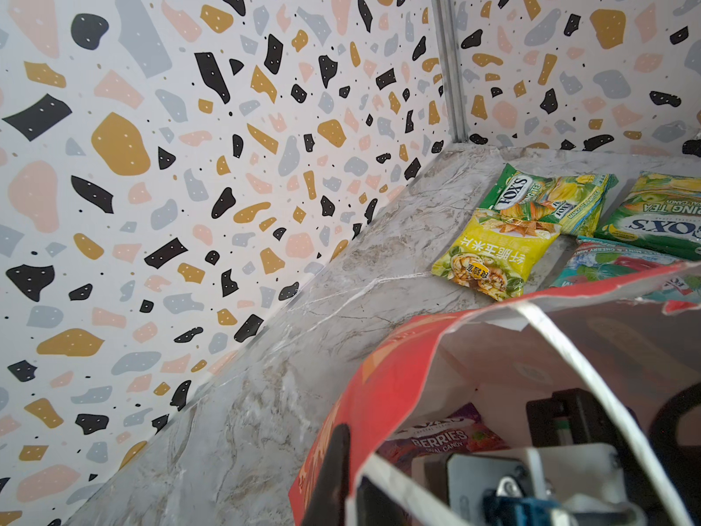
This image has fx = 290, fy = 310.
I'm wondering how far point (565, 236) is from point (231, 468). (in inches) 22
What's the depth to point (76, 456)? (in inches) 17
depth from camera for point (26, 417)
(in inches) 15
